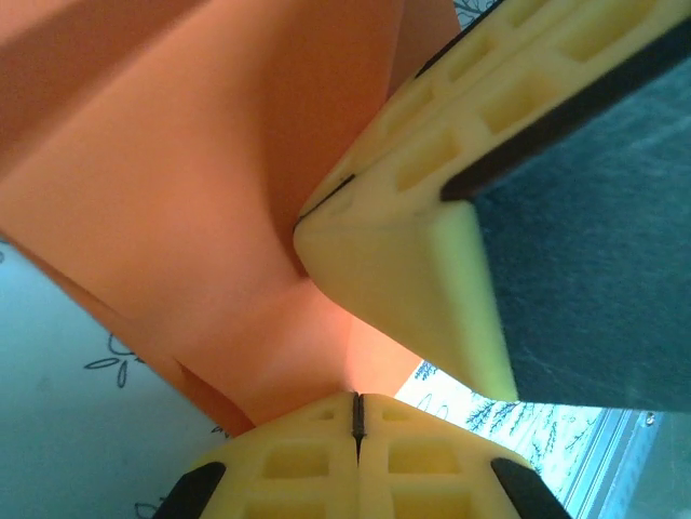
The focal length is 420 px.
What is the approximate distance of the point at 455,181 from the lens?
0.044 metres

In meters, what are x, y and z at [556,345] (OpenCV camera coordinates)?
(0.026, 0.011, 0.052)

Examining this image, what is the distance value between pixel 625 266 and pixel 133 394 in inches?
2.69

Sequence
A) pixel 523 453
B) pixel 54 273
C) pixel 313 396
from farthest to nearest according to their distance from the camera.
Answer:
pixel 523 453, pixel 313 396, pixel 54 273

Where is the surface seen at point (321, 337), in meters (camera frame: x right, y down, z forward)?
(-0.006, 0.016, 0.087)

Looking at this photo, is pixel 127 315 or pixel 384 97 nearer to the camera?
pixel 127 315

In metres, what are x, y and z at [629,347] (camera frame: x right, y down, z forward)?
(0.034, 0.011, 0.051)

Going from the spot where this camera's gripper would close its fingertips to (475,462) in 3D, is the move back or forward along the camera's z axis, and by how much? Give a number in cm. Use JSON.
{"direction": "back", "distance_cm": 3.2}

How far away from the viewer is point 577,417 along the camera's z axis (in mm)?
202

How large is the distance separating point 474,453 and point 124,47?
0.253ft

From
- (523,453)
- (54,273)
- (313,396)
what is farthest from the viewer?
(523,453)

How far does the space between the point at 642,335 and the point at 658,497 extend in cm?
44.4

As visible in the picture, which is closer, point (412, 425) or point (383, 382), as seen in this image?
point (412, 425)

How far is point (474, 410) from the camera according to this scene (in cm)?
13.4

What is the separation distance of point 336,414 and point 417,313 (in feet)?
0.107

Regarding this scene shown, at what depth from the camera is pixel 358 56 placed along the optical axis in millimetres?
82

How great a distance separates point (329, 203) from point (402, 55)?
43mm

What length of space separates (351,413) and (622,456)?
0.898 ft

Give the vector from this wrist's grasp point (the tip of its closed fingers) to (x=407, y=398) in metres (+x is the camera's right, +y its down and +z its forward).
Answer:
(0.013, 0.002, 0.016)

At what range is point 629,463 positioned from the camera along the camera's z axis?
0.920 ft

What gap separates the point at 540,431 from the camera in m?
0.174

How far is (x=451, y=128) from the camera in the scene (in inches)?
2.12

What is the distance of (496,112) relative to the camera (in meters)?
0.050

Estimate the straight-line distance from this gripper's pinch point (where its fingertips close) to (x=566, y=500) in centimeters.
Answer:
18.2

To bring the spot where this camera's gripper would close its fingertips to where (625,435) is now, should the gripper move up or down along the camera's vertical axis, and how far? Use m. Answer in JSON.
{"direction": "down", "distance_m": 0.076}

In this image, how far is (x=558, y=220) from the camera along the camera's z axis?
1.62 inches

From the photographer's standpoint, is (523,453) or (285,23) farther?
(523,453)
